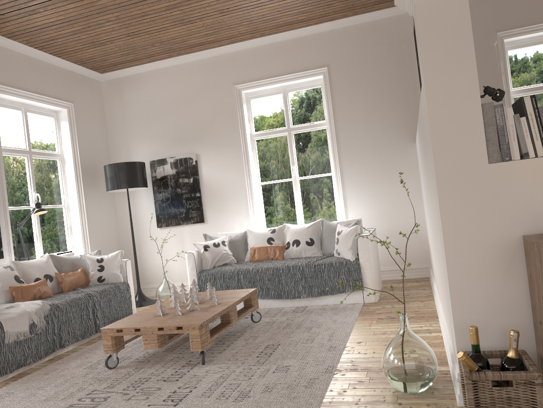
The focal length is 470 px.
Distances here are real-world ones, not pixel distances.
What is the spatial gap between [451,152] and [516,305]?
74cm

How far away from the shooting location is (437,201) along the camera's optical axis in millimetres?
2235

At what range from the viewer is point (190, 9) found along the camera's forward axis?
188 inches

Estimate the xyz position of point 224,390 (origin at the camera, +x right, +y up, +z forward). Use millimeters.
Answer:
(-267, -1057, 2673)

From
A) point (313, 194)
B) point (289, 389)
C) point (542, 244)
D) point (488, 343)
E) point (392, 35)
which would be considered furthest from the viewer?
point (313, 194)

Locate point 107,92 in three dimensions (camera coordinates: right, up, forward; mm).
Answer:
(-2267, 1540, 6517)

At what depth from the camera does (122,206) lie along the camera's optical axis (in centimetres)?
650

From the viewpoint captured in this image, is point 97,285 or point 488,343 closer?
point 488,343

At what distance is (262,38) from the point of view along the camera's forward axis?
19.0ft

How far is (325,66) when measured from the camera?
5.64 m

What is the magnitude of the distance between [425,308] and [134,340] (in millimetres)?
2489

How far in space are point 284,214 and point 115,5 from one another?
10.0 ft

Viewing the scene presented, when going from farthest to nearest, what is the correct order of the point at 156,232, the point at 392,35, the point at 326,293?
the point at 156,232 > the point at 392,35 > the point at 326,293

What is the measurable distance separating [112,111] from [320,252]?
3599 millimetres

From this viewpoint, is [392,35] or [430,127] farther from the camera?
[392,35]

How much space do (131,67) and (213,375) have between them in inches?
185

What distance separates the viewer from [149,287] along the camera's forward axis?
6.40 meters

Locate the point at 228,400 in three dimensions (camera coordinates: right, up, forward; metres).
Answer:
(-0.23, -1.05, 2.52)

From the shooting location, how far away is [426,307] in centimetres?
400

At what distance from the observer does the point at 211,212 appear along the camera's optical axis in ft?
20.1

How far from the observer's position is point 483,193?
212 centimetres

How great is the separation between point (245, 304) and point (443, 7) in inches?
111
